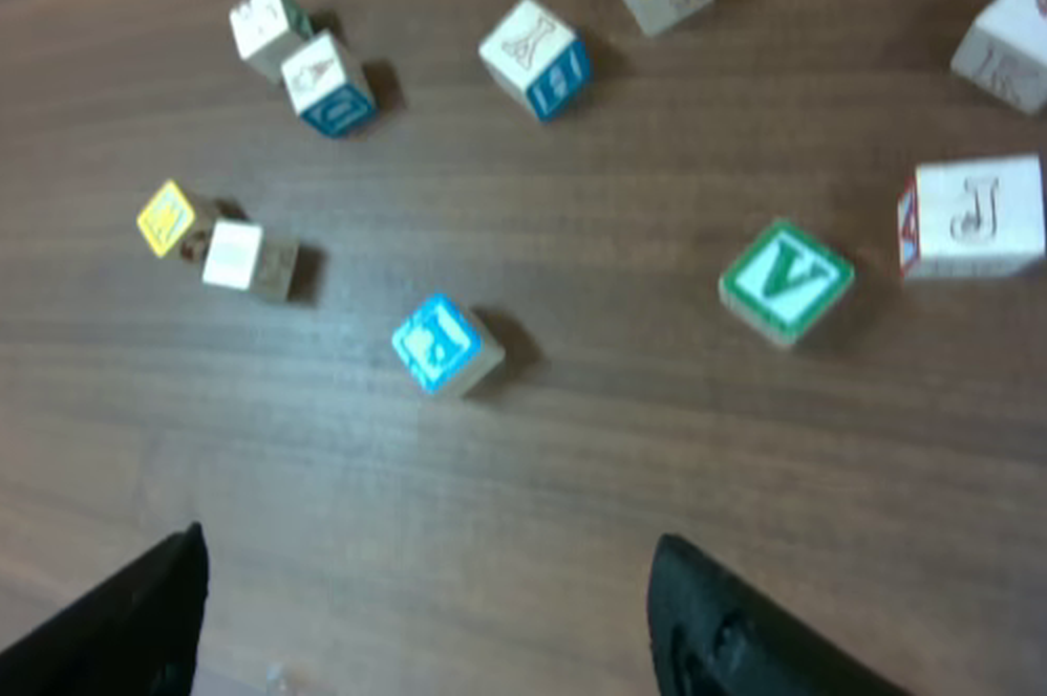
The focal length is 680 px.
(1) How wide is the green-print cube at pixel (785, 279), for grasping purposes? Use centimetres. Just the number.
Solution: 3.3
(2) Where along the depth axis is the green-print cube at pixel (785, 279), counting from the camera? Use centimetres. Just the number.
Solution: 21.7
